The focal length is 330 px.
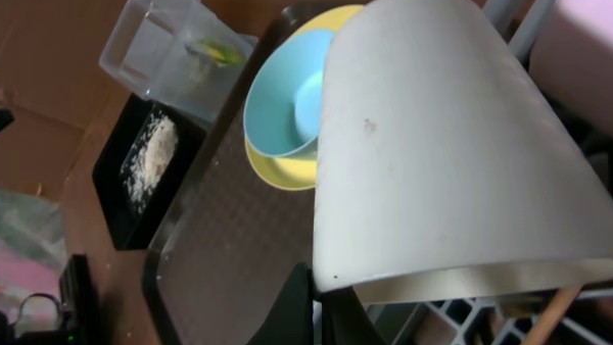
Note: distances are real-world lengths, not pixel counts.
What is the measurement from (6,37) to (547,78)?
962mm

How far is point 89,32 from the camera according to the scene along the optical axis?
77.7cm

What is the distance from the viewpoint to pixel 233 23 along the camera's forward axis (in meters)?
0.507

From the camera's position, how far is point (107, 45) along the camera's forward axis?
1.871 ft

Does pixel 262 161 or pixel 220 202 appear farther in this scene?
pixel 220 202

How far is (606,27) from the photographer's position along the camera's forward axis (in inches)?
3.87

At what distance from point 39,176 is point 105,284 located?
515 mm

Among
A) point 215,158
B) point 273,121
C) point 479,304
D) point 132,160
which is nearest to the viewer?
point 479,304

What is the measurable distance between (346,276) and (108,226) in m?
0.509

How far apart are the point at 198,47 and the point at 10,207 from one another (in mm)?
822

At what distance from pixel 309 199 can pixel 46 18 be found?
0.803m

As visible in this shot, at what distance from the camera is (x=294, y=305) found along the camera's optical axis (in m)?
0.068

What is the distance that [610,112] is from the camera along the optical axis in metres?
0.119

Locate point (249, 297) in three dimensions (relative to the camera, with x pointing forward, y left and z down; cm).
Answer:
(31.1, 5.3, 11.7)

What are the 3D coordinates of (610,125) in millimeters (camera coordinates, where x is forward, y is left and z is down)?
(124, -116, -18)

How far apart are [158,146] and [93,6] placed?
494 millimetres

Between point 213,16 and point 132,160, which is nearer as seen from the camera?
point 213,16

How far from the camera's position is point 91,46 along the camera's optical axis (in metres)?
0.790

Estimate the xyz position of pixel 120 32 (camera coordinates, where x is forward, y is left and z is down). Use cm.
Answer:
(57.2, 32.3, -24.4)

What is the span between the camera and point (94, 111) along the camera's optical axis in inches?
33.56

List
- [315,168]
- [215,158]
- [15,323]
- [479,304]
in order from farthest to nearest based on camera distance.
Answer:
[15,323] > [215,158] > [315,168] > [479,304]

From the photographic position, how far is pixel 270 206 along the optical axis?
32.9 cm
